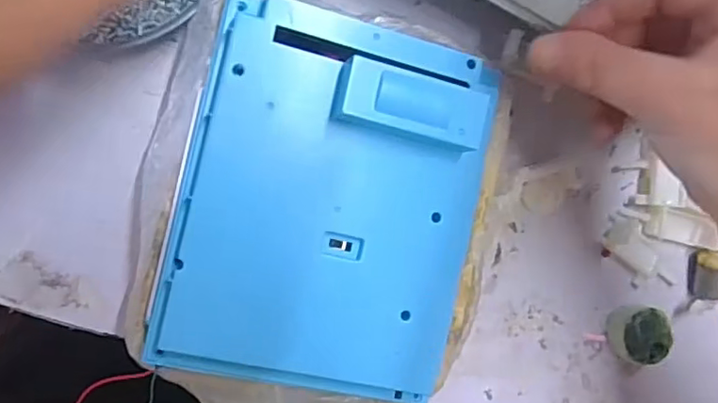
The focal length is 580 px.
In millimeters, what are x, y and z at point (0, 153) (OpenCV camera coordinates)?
(-168, -23, 264)

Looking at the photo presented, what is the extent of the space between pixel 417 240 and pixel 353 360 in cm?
5.9

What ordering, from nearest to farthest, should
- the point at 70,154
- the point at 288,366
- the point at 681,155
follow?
the point at 681,155 → the point at 288,366 → the point at 70,154

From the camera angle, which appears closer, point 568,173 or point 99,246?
point 99,246

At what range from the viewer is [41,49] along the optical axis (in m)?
0.17

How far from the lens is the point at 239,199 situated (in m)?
0.23

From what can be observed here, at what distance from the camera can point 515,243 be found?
0.33 meters

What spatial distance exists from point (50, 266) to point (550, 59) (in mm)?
243

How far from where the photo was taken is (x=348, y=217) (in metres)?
0.25

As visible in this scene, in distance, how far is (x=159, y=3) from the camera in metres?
0.27

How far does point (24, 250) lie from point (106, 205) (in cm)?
4.3

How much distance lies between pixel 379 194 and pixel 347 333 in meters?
0.06

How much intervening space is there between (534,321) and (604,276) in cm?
5.0

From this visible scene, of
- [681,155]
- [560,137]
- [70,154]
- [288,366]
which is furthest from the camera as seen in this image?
[560,137]

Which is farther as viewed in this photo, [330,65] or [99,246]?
[99,246]

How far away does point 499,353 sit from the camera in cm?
33.3

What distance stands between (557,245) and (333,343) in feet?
0.51

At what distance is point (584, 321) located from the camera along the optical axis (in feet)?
1.13

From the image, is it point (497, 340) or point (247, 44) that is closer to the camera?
point (247, 44)

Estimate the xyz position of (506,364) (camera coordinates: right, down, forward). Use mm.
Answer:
(83, 93, 334)

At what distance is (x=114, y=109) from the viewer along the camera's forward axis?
273 mm

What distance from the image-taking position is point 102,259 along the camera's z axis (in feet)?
0.91

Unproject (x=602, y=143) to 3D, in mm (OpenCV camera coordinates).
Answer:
(131, -31, 321)
